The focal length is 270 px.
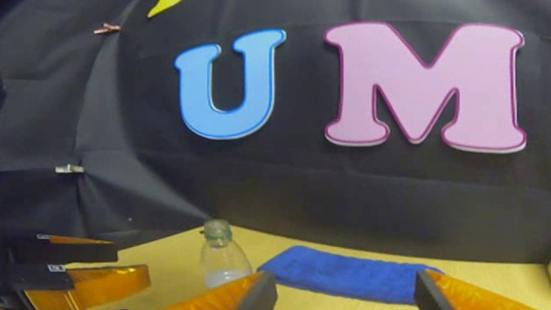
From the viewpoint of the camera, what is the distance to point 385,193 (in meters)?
0.486

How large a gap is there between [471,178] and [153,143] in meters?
0.900

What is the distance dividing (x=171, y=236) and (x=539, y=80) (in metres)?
1.062

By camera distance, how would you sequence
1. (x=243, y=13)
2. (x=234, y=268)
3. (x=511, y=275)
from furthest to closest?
(x=243, y=13) > (x=511, y=275) > (x=234, y=268)

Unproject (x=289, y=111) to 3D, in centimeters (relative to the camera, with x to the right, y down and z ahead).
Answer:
(2.6, -10.5, 55.1)

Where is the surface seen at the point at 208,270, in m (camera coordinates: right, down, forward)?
(-0.087, 0.144, 0.271)

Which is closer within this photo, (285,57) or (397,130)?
(397,130)

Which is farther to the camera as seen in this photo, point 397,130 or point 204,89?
point 204,89

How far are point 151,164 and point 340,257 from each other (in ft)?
2.368

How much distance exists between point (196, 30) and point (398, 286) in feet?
2.883

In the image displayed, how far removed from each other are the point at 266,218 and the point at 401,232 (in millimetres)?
341

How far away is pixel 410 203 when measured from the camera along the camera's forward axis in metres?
0.462

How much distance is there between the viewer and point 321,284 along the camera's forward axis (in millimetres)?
437

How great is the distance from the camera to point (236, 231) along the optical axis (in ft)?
2.456

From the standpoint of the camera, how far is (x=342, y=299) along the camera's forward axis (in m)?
0.397

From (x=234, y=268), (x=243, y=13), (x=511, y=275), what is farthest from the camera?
(x=243, y=13)

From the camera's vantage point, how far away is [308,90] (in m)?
0.521

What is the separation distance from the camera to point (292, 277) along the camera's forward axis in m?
0.467

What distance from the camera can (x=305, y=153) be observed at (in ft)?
1.831

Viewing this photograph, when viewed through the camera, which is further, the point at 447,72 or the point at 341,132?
the point at 341,132

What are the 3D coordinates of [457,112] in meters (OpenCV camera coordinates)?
(0.308, -0.097, 0.377)

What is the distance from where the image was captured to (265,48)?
0.555 metres

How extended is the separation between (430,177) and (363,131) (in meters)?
0.163
